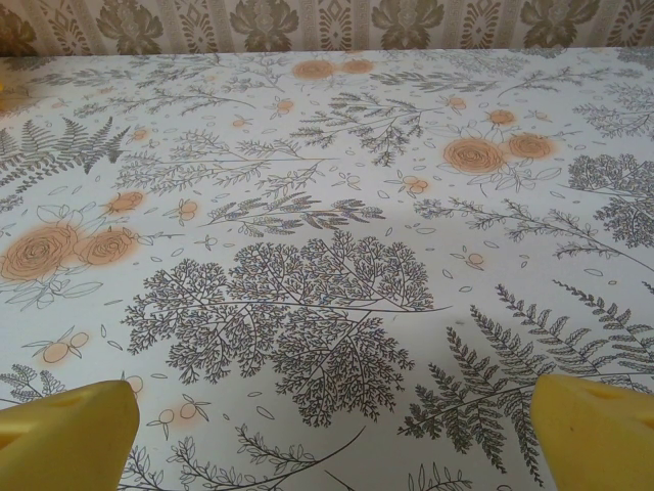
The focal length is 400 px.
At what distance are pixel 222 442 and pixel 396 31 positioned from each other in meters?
0.388

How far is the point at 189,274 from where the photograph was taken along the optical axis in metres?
0.218

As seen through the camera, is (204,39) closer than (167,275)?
No

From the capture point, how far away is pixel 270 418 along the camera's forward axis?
16.5 cm

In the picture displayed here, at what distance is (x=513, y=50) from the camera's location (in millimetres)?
375

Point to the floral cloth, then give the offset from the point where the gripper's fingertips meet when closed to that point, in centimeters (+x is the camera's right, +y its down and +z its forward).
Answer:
(327, 256), offset (-0.3, -2.9, 12.8)

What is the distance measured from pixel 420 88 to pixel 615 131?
0.486ft

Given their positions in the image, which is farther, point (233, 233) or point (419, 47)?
point (419, 47)

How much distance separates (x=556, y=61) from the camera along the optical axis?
0.356 meters

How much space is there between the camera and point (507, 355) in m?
0.177

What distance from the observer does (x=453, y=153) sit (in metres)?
0.275

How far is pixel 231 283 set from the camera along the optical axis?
0.696 ft

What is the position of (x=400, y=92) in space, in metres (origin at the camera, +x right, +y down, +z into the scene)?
(0.059, -0.128, 0.335)

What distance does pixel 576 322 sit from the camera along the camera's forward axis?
7.31 inches

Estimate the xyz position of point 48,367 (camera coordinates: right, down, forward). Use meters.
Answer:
(-0.132, 0.058, 0.185)

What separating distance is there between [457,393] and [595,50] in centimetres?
36.9

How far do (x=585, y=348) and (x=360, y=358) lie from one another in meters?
0.101

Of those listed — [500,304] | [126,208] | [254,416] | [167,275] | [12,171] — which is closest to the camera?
[254,416]
